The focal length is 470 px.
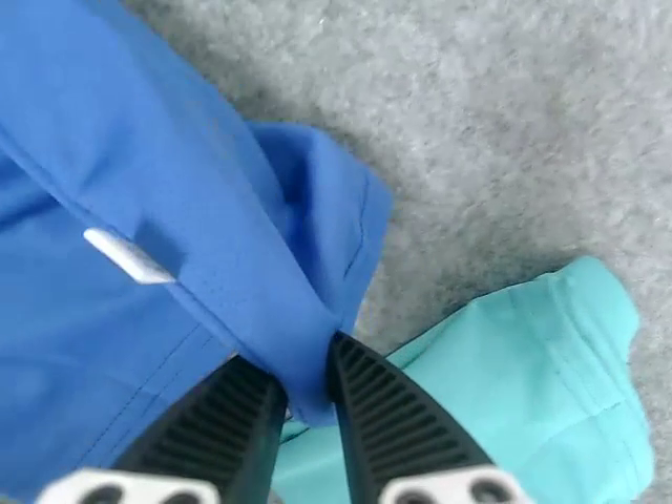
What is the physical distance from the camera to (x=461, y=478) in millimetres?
75

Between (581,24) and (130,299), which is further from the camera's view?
(581,24)

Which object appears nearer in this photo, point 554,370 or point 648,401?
point 554,370

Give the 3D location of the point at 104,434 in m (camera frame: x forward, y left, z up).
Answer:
(0.173, 0.088, -0.066)

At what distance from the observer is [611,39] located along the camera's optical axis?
205 mm

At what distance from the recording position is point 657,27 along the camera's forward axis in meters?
0.209

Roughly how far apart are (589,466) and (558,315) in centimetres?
8.3

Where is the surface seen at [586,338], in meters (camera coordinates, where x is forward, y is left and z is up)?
(0.202, -0.102, -0.036)

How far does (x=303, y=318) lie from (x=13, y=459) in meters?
0.130

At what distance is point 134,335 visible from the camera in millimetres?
171

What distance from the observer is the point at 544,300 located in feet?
0.657

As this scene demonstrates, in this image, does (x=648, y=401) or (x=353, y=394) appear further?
(x=648, y=401)

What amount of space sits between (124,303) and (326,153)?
0.292 ft

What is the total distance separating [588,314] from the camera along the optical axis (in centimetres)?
20.1

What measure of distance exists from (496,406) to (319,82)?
0.525 feet

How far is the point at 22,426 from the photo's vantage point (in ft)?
0.544

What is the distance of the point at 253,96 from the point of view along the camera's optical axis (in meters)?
0.173
